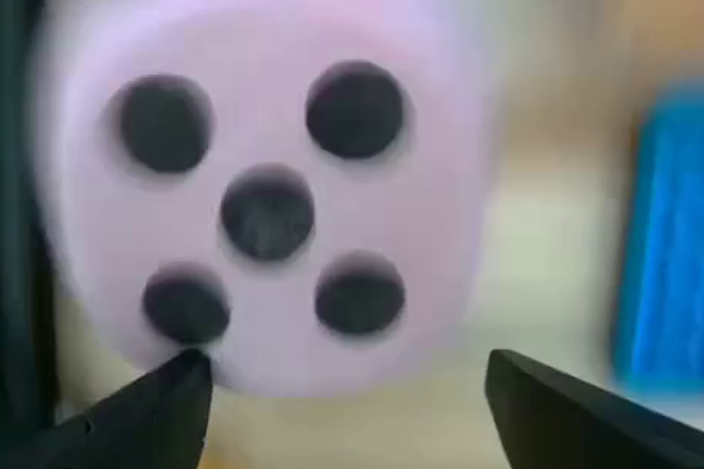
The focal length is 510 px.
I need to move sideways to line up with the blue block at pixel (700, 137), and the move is 0.111 metres to the right.
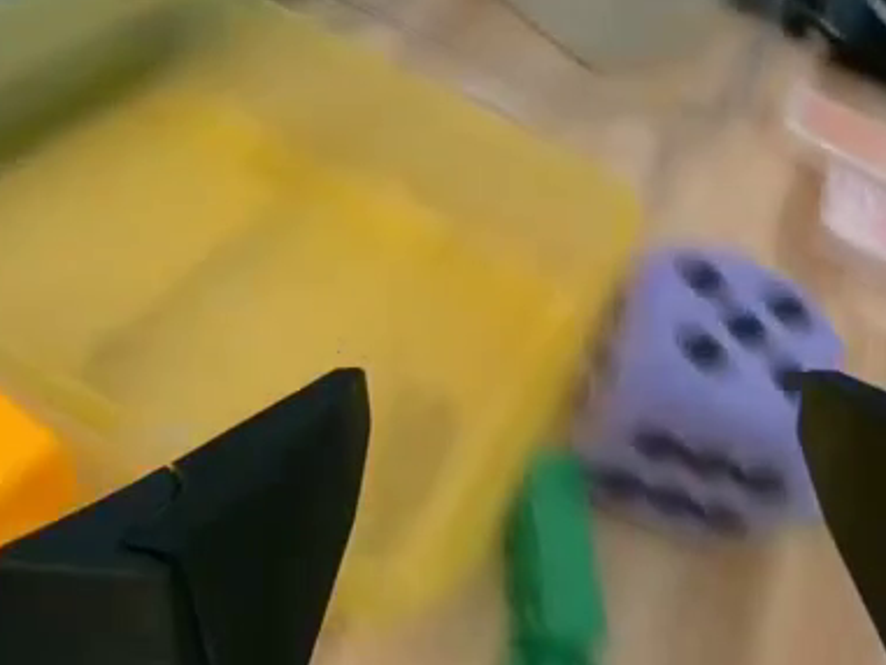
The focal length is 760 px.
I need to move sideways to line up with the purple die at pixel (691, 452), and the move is 0.042 metres to the right.
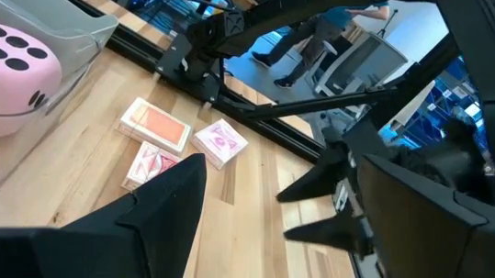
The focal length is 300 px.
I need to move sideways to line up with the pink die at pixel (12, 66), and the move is 0.229 metres to the left.
